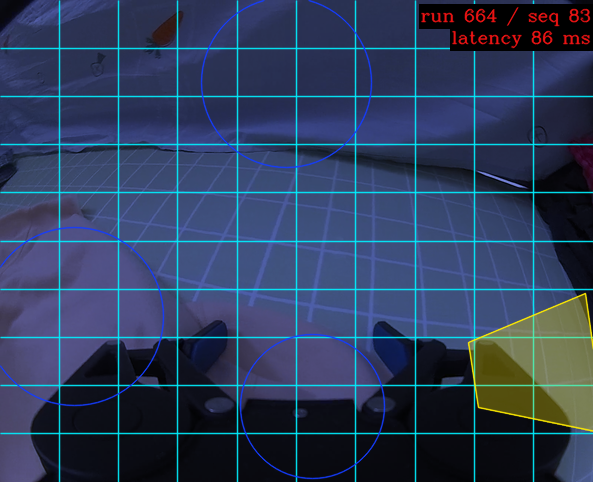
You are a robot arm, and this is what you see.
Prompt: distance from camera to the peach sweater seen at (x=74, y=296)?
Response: Close to 153 millimeters.

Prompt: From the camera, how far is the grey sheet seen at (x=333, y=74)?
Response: It's roughly 219 millimeters from the lens.

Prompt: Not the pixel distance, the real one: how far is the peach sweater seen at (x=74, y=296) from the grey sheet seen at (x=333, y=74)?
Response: 292 millimeters or so.

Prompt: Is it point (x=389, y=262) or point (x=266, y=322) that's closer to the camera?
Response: That would be point (x=266, y=322).

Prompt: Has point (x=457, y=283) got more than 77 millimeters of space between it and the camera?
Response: Yes.

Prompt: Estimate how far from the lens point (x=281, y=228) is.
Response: Point (x=281, y=228) sits about 214 millimeters away.

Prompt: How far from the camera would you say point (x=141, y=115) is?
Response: 288 millimeters.

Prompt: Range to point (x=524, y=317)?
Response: Approximately 166 millimeters.

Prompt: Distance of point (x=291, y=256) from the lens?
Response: I'd say 197 millimeters.

